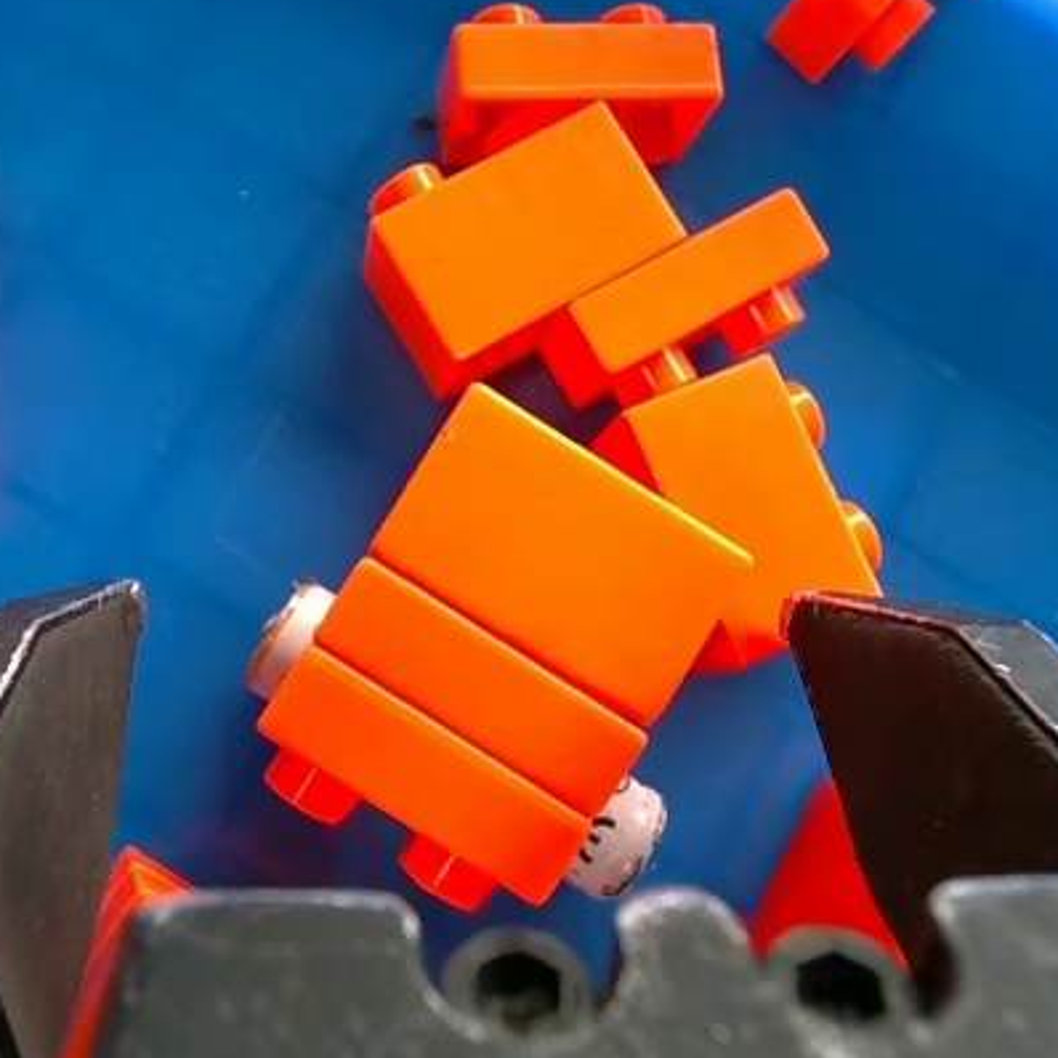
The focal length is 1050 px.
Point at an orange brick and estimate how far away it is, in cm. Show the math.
Location: (532, 538)
Opposite edges: (420, 467), (699, 643)
Apparent size = sqrt((699 - 420)^2 + (643 - 467)^2) = 330 px
Real size: about 3.2 cm
Depth = focal length * real size / apparent size = 1050 * 3.2 / 330 = 10.2 cm
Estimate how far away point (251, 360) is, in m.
0.132
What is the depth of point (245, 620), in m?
0.127
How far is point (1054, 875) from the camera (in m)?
0.067
